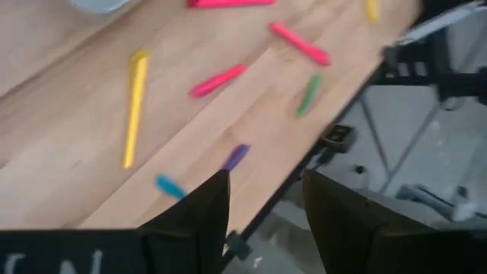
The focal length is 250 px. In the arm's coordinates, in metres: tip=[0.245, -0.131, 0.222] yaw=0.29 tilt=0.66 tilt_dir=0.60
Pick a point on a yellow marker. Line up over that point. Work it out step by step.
Yellow marker: pixel (141, 56)
Going straight down, the gripper lands at: (140, 131)
Gap right in the picture: about 0.005 m
Gap up in the picture: about 0.085 m
Picture right, in the arm's axes = (cos(yaw), sin(yaw)) = (cos(0.29), sin(0.29)) = (0.958, 0.286)
Picture up, in the arm's axes = (-sin(yaw), cos(yaw)) = (-0.286, 0.958)
Move = gap right * picture right + gap up * picture up = 0.005 * (0.958, 0.286) + 0.085 * (-0.286, 0.958) = (-0.020, 0.083) m
New position = tip + move = (0.245, -0.131) + (-0.020, 0.083) = (0.225, -0.048) m
Length of the move = sqrt((-0.020)^2 + 0.083^2) = 0.085 m
Already lined up (within 0.02 m)? 0.085 >= 0.02, so no
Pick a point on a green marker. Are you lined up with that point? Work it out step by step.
Green marker: pixel (315, 84)
Going straight down, the gripper lands at: (140, 131)
Gap right in the picture: about 0.295 m
Gap up in the picture: about 0.063 m
Picture right, in the arm's axes = (cos(yaw), sin(yaw)) = (cos(0.29), sin(0.29)) = (0.958, 0.286)
Picture up, in the arm's axes = (-sin(yaw), cos(yaw)) = (-0.286, 0.958)
Move = gap right * picture right + gap up * picture up = 0.295 * (0.958, 0.286) + 0.063 * (-0.286, 0.958) = (0.265, 0.145) m
New position = tip + move = (0.245, -0.131) + (0.265, 0.145) = (0.510, 0.014) m
Length of the move = sqrt(0.265^2 + 0.145^2) = 0.302 m
Lined up (within 0.02 m)? 0.302 >= 0.02, so no
